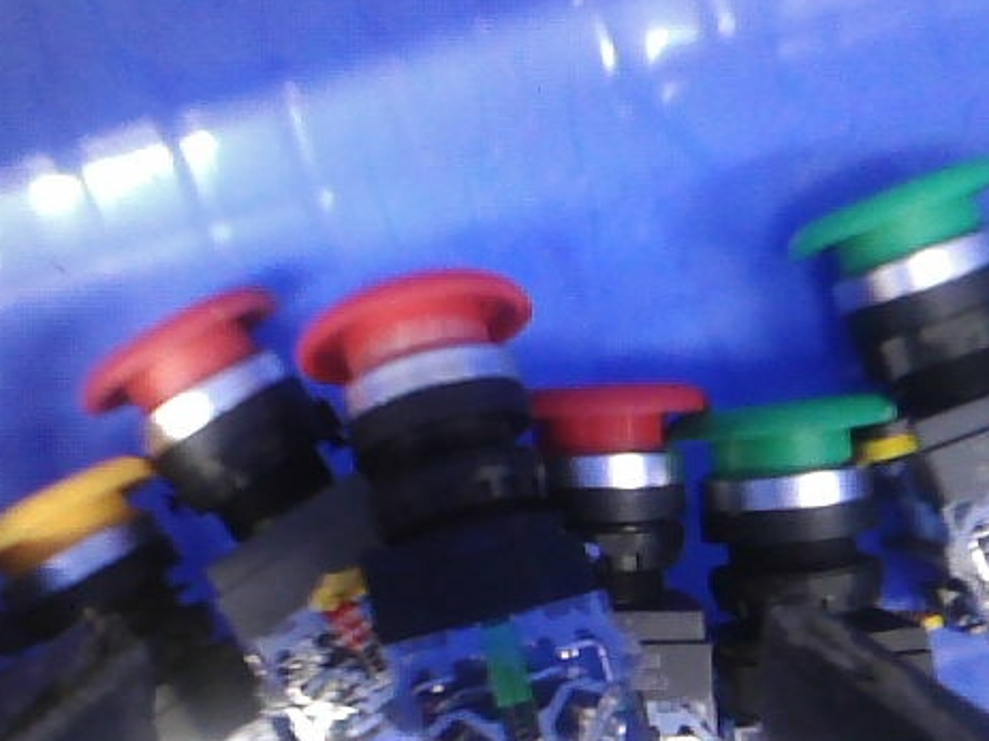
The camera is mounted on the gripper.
End to end, the red button @ <426, 310> spans about 3.6 cm.
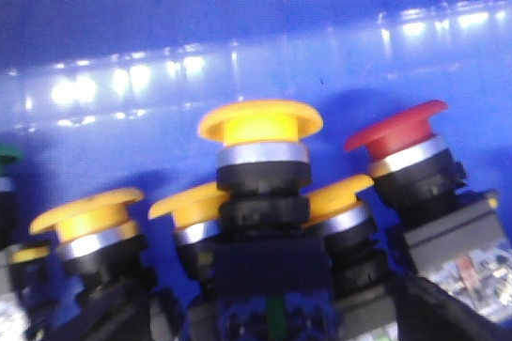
End to end, the orange-yellow round-topped button @ <252, 121> spans about 3.7 cm.
